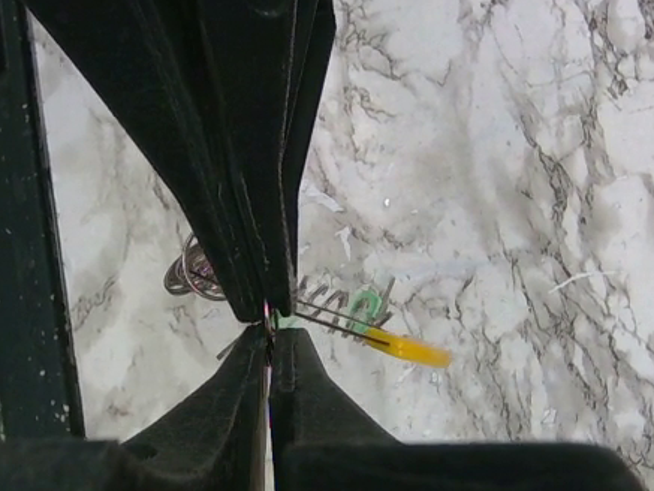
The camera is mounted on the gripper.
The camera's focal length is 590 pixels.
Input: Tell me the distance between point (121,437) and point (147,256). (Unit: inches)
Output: 4.4 in
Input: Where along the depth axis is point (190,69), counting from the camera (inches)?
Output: 4.0 in
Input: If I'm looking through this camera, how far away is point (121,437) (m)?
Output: 0.348 m
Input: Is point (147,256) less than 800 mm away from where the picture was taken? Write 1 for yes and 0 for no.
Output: 1
